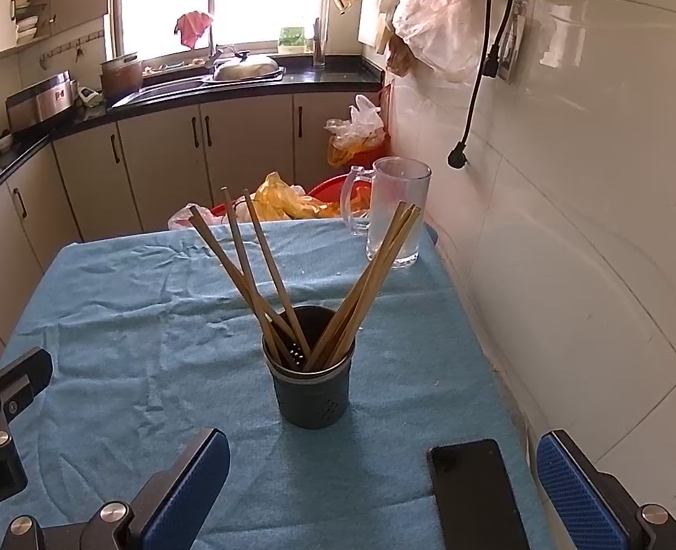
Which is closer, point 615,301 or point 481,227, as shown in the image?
point 615,301

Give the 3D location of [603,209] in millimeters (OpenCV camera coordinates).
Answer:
(298, -85, 353)

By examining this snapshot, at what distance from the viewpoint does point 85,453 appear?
12.57 inches

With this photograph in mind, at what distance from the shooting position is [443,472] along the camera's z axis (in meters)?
0.316

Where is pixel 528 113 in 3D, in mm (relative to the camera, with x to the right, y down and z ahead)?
(273, -250, 479)

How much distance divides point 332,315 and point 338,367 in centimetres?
6.0

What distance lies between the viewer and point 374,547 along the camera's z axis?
0.268m

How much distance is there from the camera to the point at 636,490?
27.1 cm

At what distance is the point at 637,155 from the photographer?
0.288 meters

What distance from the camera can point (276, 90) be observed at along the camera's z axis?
4.394ft

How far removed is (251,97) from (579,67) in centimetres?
124.7

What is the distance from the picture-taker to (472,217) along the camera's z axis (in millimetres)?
709

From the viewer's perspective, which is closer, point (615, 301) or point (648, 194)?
point (648, 194)

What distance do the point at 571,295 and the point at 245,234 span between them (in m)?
0.505

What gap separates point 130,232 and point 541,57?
5.750 ft

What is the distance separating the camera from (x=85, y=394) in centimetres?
37.9

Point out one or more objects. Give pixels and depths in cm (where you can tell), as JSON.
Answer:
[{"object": "black phone", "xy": [480, 521], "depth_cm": 27.4}, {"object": "blue cloth-covered table", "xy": [142, 328], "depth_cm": 46.5}, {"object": "frosted glass mug", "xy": [385, 193]}, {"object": "dark grey utensil holder", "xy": [311, 384], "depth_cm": 30.9}]

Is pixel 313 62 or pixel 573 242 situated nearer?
pixel 573 242
